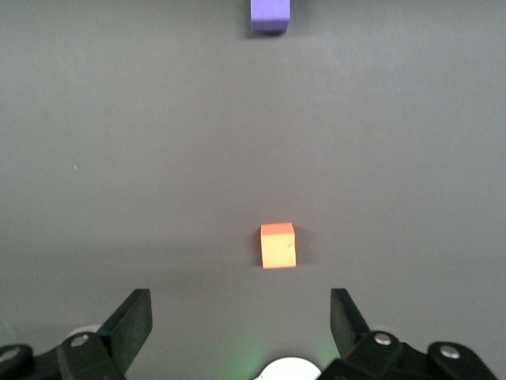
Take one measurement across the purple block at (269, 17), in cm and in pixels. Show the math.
Real size ≈ 6.4 cm
Opposite edges: (250, 17), (289, 17)
Size in the image = 289 - 250 = 39 px
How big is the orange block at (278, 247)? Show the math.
Real size ≈ 8.5 cm
Opposite edges: (277, 223), (279, 268)
Size in the image = √((279 - 277)² + (268 - 223)²) = 45 px
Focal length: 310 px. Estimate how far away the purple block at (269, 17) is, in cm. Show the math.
Depth = focal length × real size / size in the image = 310 × 6.4 / 39 = 50.9 cm
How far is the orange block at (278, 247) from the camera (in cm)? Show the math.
Depth = focal length × real size / size in the image = 310 × 8.5 / 45 = 58.6 cm
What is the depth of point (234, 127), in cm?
57.4
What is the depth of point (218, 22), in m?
0.542
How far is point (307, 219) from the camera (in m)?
0.603
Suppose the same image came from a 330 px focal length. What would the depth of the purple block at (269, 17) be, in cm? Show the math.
Depth = focal length × real size / size in the image = 330 × 6.4 / 39 = 54.2 cm
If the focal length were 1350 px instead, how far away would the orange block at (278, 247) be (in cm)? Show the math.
Depth = focal length × real size / size in the image = 1350 × 8.5 / 45 = 255.0 cm
